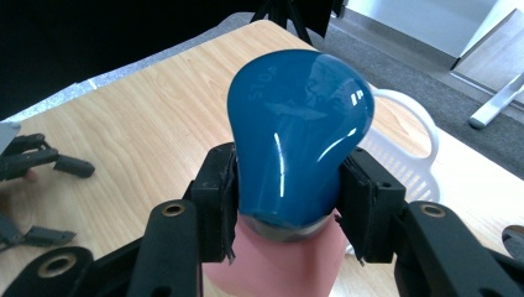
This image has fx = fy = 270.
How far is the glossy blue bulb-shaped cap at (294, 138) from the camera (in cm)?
7.9
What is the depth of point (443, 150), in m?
0.365
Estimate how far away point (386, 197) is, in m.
0.072
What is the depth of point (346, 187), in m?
0.087
